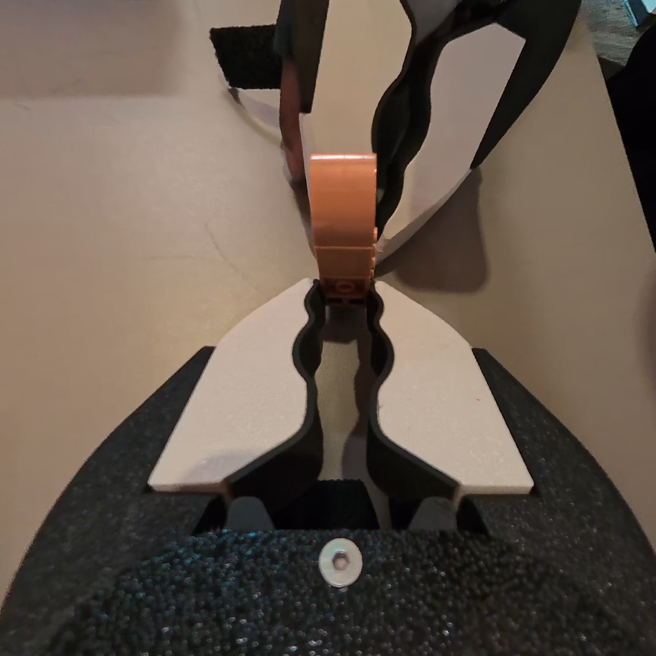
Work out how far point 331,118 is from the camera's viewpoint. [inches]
4.5
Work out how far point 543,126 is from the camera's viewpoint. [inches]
7.9
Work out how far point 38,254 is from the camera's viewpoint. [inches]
5.6
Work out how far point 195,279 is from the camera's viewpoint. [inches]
5.8
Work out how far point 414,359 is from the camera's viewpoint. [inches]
3.5
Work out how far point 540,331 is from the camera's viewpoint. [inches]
6.5
